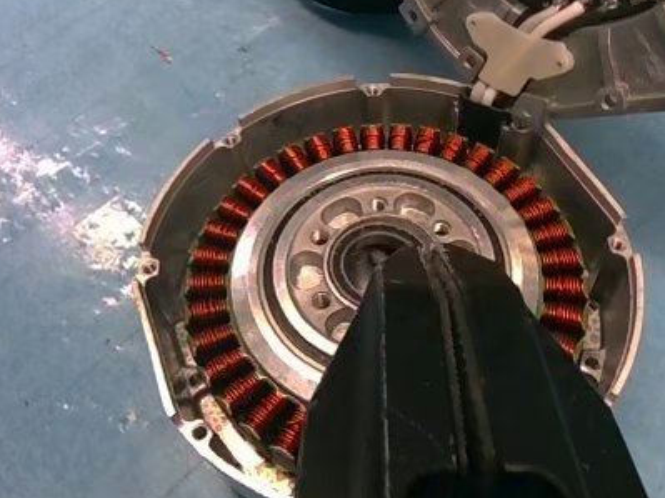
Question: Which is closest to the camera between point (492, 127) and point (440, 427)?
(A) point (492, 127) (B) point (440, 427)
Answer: B

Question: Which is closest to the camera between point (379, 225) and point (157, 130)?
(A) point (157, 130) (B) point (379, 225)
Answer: B

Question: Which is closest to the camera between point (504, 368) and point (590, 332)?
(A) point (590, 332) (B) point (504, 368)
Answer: B

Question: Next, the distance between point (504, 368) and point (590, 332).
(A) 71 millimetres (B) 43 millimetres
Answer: A

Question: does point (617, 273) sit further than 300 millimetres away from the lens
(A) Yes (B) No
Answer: B

